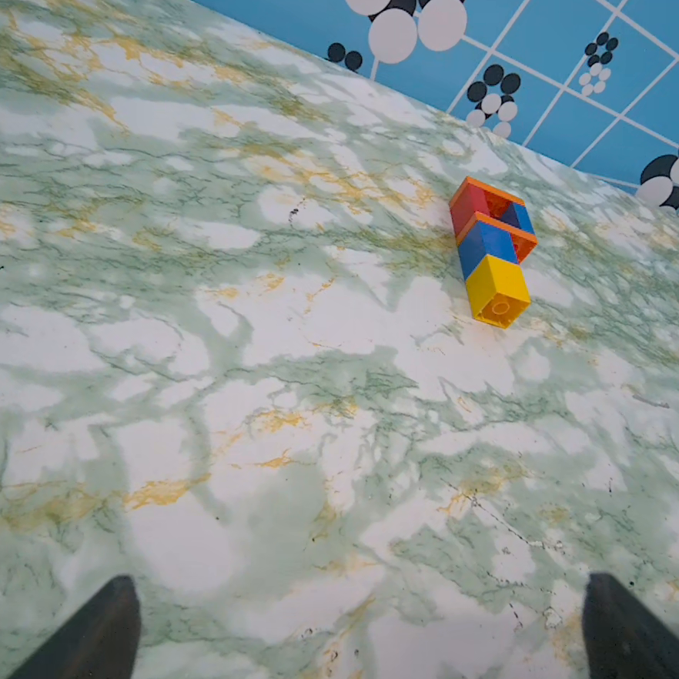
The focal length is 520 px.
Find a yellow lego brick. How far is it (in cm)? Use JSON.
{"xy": [498, 284], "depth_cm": 39.2}
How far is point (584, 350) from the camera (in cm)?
44.4
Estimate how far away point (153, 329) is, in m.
0.28
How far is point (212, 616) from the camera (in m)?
0.21
